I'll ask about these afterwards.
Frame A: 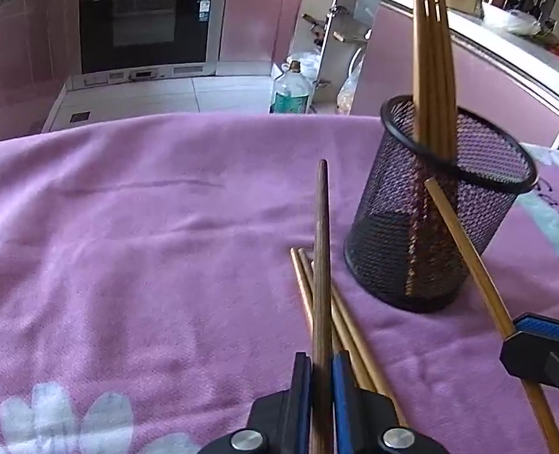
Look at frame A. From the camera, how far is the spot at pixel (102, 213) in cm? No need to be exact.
About 24 cm from the camera.
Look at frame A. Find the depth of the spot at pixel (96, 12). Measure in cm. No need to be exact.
The camera is 179 cm from the spot at pixel (96, 12).
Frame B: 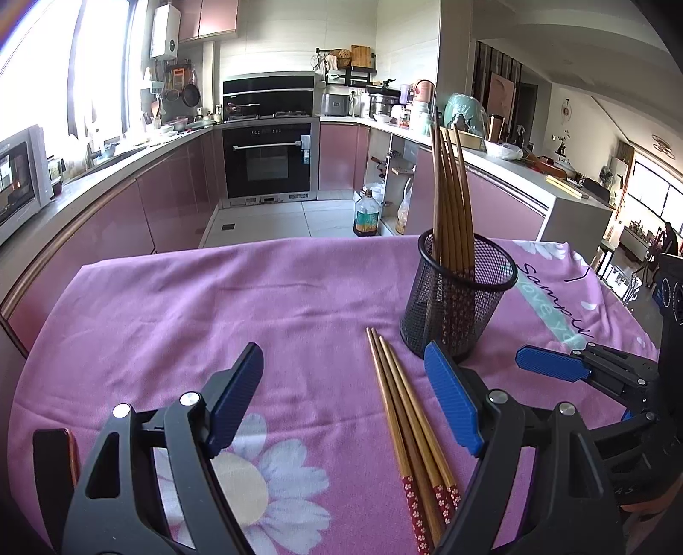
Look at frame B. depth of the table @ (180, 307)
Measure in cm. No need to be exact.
The depth is 25 cm.
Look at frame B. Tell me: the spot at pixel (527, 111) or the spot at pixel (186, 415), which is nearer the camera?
The spot at pixel (186, 415) is nearer.
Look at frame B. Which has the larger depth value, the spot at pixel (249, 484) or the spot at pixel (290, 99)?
The spot at pixel (290, 99) is further.
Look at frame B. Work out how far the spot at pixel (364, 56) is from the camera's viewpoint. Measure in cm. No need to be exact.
204 cm from the camera.
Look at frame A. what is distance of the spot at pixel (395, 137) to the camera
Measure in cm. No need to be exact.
Roughly 17 cm.
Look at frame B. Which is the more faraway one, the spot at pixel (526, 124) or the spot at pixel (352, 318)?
My answer is the spot at pixel (526, 124).
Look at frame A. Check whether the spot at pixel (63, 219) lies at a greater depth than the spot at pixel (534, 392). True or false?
True.
